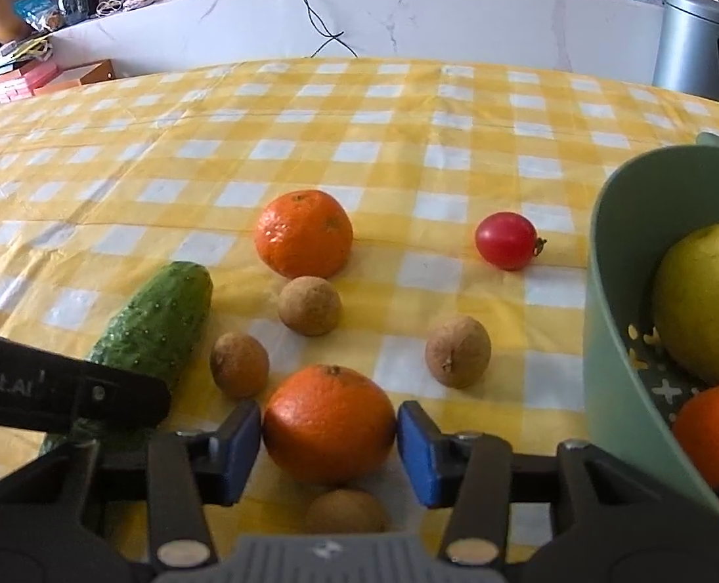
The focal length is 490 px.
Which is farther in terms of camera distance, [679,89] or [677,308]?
[679,89]

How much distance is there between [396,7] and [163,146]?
1350 mm

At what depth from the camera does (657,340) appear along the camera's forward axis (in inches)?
7.74

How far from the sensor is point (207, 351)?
21.4 cm

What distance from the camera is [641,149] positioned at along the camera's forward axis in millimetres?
320

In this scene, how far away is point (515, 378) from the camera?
19.3 cm

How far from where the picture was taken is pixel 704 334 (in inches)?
6.16

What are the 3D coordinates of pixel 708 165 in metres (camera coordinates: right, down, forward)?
(0.152, -0.054, 0.169)

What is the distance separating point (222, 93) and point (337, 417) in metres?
0.398

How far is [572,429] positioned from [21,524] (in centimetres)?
18.0

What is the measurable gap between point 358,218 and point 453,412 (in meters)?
0.131

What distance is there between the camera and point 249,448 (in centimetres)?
11.7

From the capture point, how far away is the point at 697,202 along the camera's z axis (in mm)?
174

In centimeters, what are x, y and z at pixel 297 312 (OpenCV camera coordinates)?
(-2.6, 0.9, 20.5)

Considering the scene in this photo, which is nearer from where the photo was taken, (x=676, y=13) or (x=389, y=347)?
(x=389, y=347)

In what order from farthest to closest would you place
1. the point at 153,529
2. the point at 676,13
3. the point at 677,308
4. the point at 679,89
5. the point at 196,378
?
the point at 679,89 > the point at 676,13 > the point at 196,378 > the point at 677,308 > the point at 153,529

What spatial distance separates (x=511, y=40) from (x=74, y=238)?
1534mm

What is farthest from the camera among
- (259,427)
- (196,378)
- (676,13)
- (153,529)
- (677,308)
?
(676,13)

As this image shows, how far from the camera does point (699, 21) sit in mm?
980

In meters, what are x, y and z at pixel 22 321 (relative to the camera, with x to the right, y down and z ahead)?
(-0.194, 0.017, 0.237)

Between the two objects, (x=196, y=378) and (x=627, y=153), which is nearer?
(x=196, y=378)

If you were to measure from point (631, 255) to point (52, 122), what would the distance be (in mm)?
567

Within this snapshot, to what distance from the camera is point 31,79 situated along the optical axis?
1.637 meters
